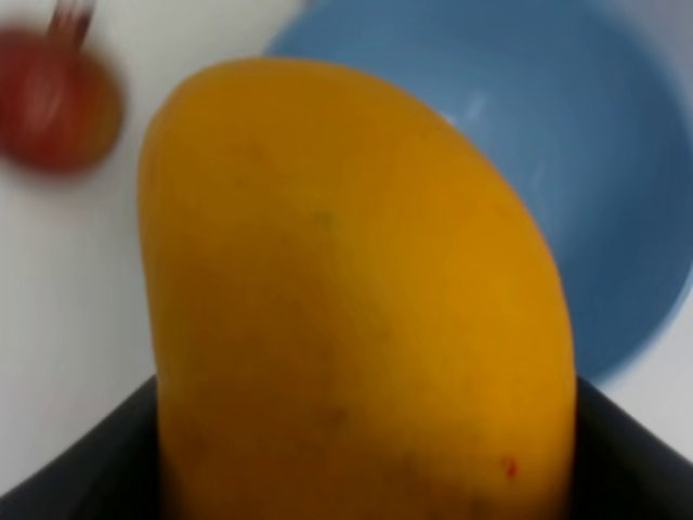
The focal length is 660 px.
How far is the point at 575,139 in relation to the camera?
1.098 feet

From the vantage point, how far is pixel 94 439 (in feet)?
0.30

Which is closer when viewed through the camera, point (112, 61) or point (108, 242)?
point (108, 242)

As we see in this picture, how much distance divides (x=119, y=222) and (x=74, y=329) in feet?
0.19

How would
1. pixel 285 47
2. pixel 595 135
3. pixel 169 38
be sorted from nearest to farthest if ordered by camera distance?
pixel 285 47
pixel 595 135
pixel 169 38

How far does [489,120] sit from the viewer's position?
1.166ft

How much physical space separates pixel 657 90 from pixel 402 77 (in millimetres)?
124

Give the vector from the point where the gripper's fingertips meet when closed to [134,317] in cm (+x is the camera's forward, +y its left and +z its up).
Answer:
(20.9, 10.9, 0.1)

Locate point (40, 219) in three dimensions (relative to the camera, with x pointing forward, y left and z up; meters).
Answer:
(0.341, 0.158, 0.021)

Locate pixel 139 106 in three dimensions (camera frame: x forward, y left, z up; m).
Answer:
(0.369, 0.116, 0.086)

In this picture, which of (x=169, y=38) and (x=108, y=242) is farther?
(x=169, y=38)

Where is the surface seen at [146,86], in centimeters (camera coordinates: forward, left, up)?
(37.3, 11.4, 9.8)

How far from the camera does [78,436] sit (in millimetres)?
312

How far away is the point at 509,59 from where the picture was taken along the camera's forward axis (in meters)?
0.34

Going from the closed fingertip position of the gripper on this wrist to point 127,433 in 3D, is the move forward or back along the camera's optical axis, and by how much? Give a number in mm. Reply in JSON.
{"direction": "back", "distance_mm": 26}

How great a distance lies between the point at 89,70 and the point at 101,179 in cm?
5.7

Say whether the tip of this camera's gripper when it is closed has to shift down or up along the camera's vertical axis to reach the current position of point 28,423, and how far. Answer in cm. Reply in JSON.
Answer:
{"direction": "down", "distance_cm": 4.6}

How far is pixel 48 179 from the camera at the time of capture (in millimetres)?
347

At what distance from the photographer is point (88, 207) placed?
0.34 m

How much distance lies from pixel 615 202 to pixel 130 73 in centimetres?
26.9

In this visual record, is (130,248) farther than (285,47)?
Yes

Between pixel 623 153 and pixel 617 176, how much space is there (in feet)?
0.04

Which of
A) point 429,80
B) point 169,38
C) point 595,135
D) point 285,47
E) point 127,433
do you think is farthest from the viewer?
point 169,38

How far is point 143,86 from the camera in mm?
373

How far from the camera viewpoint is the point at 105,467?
0.09 meters

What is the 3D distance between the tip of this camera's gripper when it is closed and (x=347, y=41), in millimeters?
247

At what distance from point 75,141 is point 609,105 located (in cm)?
26.6
